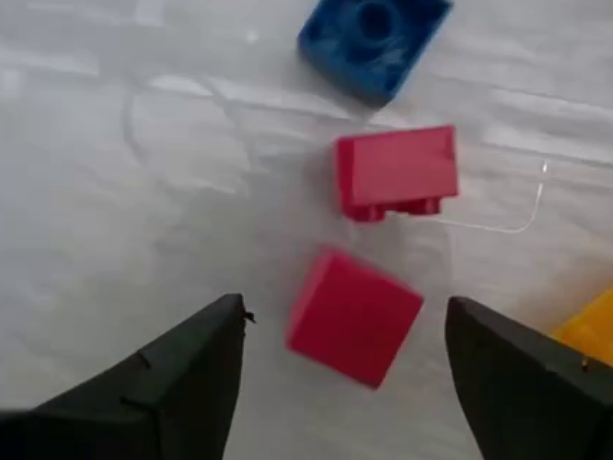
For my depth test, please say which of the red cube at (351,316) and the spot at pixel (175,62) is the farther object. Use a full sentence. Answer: Of the red cube at (351,316) and the spot at pixel (175,62), the more remote from the camera is the spot at pixel (175,62).
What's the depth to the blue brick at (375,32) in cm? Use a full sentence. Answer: The blue brick at (375,32) is at a depth of 13.7 cm.
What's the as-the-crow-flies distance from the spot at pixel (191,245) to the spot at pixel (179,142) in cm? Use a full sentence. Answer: distance from the spot at pixel (191,245) to the spot at pixel (179,142) is roughly 3.6 cm
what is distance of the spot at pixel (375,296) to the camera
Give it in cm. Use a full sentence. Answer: The z-distance from the camera to the spot at pixel (375,296) is 13.2 cm.
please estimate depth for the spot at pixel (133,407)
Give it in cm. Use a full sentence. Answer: The photo places the spot at pixel (133,407) at a depth of 5.8 cm.
